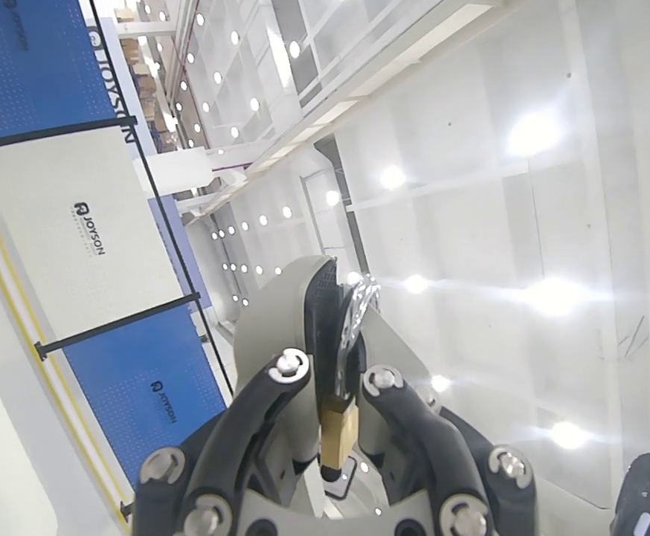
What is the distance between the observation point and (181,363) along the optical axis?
272.7cm

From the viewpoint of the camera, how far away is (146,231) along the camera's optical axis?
2.603m

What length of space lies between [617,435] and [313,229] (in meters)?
7.302

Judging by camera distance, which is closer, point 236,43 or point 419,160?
point 419,160

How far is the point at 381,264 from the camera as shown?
25.605 ft

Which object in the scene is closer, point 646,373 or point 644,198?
point 644,198

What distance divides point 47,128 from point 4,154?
0.992 feet

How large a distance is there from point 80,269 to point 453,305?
5.768 metres

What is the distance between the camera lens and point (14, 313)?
220.4cm

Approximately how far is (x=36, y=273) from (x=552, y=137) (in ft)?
18.052

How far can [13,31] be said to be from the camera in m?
2.165

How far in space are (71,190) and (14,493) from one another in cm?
249.0

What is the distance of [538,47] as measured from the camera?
14.015 ft

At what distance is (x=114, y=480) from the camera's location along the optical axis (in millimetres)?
2530

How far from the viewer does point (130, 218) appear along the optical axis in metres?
2.558

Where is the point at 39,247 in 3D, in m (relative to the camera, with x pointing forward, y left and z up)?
(2.346, 1.864, 0.132)

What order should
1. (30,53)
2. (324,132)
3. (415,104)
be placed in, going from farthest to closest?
(324,132) → (415,104) → (30,53)

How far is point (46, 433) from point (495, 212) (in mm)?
5678

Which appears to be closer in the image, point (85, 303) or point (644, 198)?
point (85, 303)

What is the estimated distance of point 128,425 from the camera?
2.592 m

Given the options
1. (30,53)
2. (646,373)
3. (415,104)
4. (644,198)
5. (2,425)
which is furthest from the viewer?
(415,104)

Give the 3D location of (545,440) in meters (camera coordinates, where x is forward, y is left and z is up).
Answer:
(5.611, -3.786, -2.956)

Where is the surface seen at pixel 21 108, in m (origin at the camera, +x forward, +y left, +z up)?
(2.226, 1.871, 0.987)
